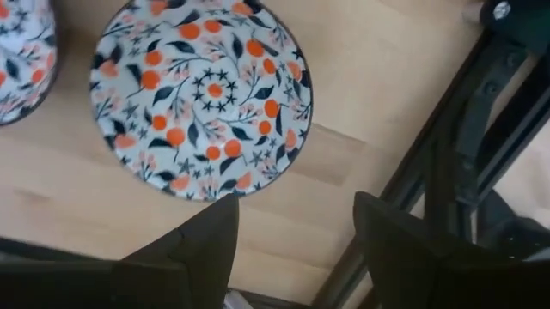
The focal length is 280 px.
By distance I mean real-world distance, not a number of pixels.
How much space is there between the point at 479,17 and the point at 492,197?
0.510ft

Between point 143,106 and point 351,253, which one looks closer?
point 143,106

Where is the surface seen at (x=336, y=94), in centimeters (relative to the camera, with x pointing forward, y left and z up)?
(21.1, -4.9, 4.7)

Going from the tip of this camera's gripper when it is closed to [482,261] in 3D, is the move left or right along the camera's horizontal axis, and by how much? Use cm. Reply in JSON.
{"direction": "right", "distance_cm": 3.3}

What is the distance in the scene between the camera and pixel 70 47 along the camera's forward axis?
0.186 metres

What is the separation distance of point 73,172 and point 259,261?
183mm

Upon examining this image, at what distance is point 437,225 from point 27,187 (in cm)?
31.8

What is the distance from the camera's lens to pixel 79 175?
0.739 ft

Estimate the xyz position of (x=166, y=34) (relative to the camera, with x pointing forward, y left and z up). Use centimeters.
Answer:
(16.1, 6.2, 7.1)

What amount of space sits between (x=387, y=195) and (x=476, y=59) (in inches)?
4.89

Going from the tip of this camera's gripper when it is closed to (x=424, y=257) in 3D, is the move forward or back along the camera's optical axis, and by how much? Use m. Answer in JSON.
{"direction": "back", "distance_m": 0.045}

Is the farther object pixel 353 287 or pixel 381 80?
pixel 353 287

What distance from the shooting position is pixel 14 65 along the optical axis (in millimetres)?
174

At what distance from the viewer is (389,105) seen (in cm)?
21.7

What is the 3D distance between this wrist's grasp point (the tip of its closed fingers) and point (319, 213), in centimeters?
15.5

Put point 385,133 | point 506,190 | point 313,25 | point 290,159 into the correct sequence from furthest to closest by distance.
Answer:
1. point 506,190
2. point 385,133
3. point 313,25
4. point 290,159

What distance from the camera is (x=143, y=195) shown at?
0.237m

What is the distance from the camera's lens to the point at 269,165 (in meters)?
0.176

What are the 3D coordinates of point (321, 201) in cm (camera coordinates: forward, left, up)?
(25.1, -4.5, -4.1)

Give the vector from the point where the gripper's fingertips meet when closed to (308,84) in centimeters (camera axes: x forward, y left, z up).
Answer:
(3.9, -0.9, 5.7)

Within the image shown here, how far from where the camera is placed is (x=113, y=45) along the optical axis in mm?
139

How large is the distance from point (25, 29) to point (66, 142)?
0.080m

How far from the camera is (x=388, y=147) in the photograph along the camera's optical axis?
23.3 centimetres

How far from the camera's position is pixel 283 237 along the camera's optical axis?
0.874 ft

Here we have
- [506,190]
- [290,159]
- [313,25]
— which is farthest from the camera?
[506,190]
